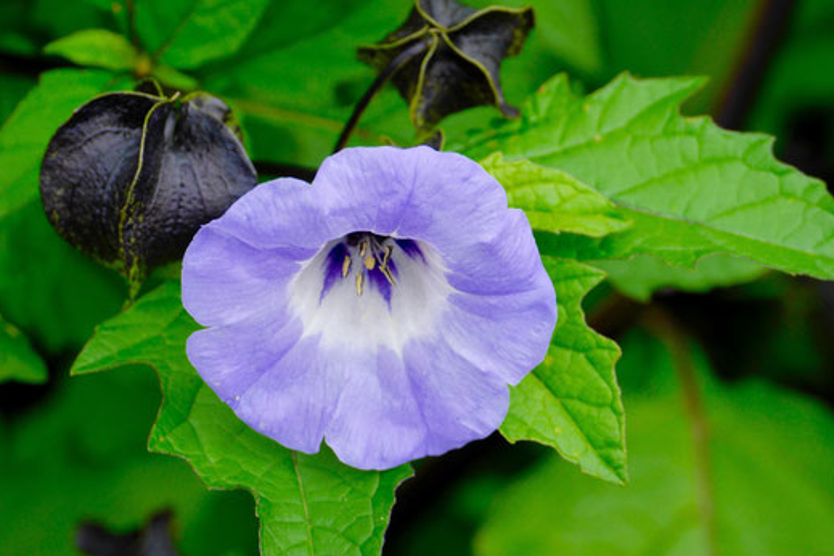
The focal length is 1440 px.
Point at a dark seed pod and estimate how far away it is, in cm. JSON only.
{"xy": [142, 177], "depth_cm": 15.2}
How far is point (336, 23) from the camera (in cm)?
20.1
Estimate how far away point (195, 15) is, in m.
0.180
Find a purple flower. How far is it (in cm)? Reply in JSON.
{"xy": [370, 306], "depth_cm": 16.8}
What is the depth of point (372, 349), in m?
0.164
